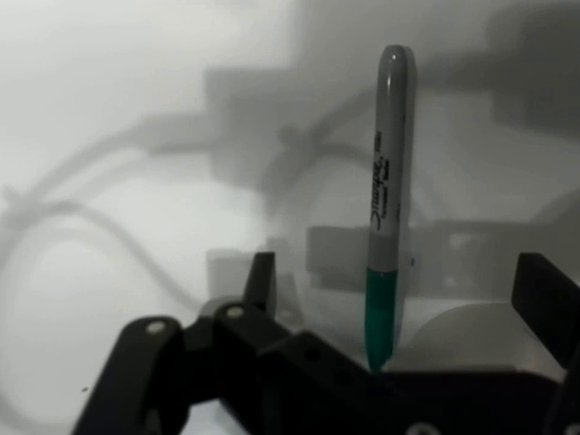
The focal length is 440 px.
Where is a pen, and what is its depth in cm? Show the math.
Pixel: (388, 151)
Edges: (371, 207), (400, 208)
Size in pixels = √((400 − 371)² + (208 − 207)²) = 29 px
Real size ≈ 1.2 cm
Depth = focal length × real size ÷ size in pixels = 440 × 1.2 ÷ 29 = 18.2 cm
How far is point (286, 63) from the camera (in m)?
0.170
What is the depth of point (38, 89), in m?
0.169
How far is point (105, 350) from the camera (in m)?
0.209
